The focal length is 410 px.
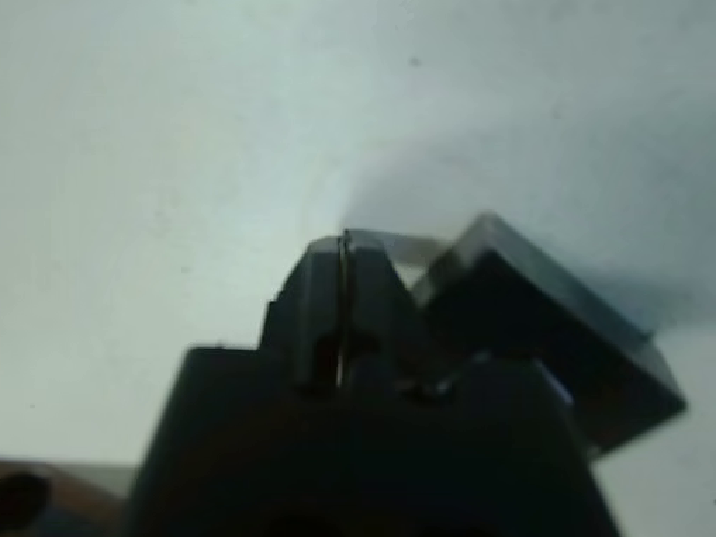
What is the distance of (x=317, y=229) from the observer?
123 millimetres

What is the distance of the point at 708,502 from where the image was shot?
0.121m

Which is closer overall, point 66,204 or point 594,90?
point 594,90

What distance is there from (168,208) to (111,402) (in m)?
0.116

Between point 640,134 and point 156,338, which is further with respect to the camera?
point 156,338

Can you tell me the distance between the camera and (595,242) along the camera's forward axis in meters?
0.103

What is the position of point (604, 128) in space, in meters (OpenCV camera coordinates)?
(0.054, -0.031, 0.094)

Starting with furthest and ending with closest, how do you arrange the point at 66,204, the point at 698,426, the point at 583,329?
the point at 66,204
the point at 698,426
the point at 583,329

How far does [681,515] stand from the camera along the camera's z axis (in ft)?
0.412

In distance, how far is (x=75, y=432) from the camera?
0.215m

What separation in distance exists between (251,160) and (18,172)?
101 mm

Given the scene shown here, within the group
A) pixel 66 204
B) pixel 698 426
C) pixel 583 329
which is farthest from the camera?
pixel 66 204

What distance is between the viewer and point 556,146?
0.099 metres

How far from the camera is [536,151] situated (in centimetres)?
10.0

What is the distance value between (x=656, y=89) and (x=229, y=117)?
0.340 ft

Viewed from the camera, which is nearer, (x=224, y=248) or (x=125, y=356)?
(x=224, y=248)

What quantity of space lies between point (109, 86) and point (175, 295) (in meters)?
0.072

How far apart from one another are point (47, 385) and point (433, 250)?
0.211 m

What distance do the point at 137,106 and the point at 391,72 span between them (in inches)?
3.14

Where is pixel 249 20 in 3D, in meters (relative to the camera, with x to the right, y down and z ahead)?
(-0.028, -0.064, 0.108)

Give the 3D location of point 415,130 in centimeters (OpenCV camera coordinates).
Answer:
(1.4, -3.5, 10.6)

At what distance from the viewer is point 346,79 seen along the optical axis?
0.106 meters

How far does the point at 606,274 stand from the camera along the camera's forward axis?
0.347 feet
